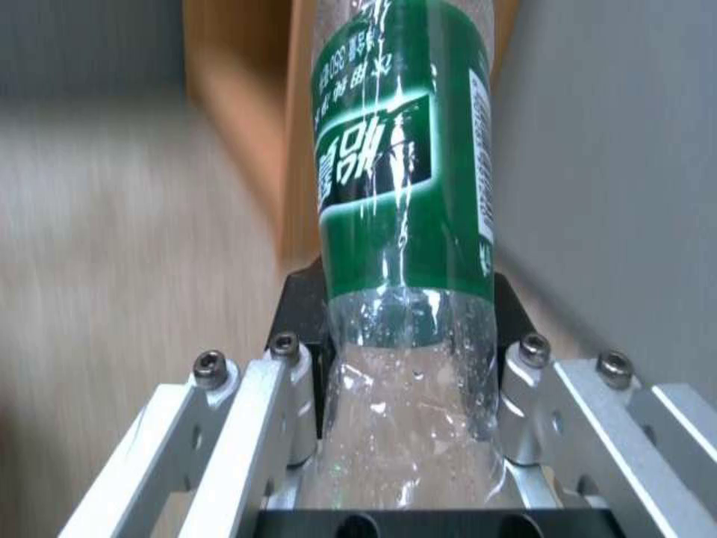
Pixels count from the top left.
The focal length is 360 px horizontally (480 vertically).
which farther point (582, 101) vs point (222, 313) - point (222, 313)
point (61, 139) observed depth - 571 millimeters
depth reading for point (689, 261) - 371 millimeters
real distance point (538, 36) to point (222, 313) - 488 millimeters
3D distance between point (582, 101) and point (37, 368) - 649 millimeters
